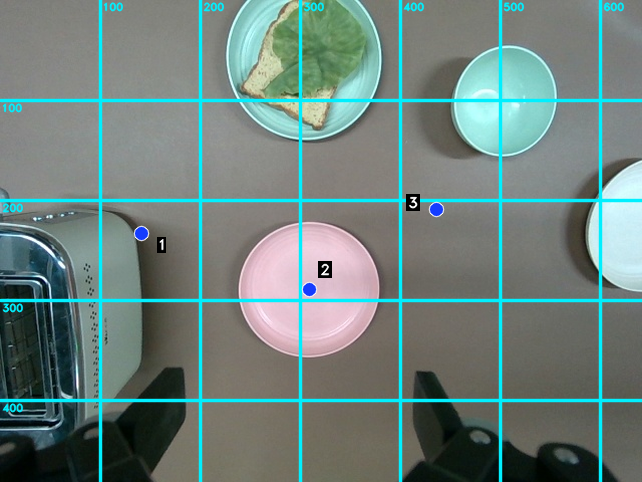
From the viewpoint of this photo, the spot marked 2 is 22.4 in away.
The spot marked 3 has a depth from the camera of 22.1 in.
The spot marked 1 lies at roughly 21.4 in from the camera.
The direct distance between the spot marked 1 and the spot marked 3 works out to 16.5 in.
